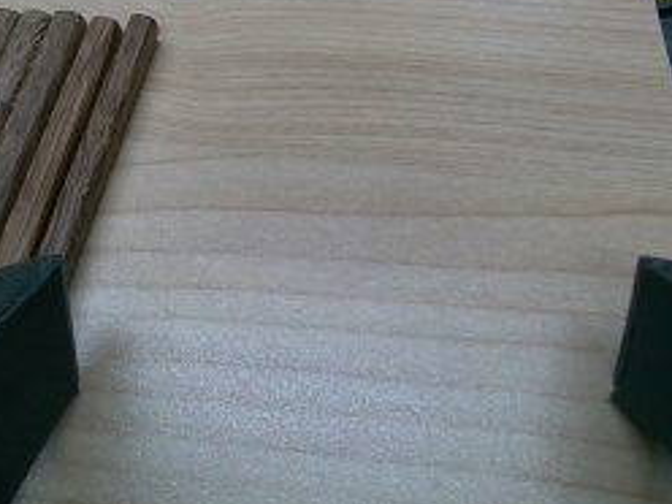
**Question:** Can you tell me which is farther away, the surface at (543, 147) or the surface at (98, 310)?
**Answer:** The surface at (543, 147)

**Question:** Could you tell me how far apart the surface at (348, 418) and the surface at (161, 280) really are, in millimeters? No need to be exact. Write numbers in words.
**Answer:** Forty-one millimetres

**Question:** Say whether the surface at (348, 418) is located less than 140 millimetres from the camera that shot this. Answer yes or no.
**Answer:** Yes

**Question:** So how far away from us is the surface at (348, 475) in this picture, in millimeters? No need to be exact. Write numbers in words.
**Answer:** Ninety-two millimetres

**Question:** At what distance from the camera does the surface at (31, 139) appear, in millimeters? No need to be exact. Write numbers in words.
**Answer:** One hundred eight millimetres

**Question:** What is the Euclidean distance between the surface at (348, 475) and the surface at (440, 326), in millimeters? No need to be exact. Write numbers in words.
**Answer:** Thirty millimetres

